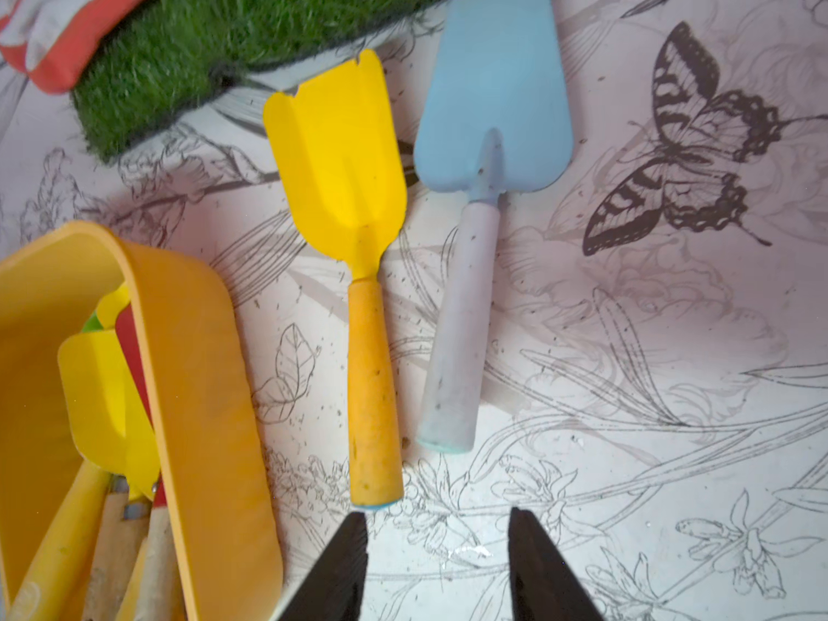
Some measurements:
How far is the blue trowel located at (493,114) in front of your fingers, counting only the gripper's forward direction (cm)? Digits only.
12.6

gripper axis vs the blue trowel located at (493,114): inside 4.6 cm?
No.

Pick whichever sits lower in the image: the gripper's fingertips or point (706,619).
Point (706,619).

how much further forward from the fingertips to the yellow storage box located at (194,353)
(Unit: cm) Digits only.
10.4

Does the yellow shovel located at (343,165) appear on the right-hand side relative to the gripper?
No.

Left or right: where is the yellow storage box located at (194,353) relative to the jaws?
left

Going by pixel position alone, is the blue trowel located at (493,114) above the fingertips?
Yes.

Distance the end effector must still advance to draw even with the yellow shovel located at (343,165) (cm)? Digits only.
14.7

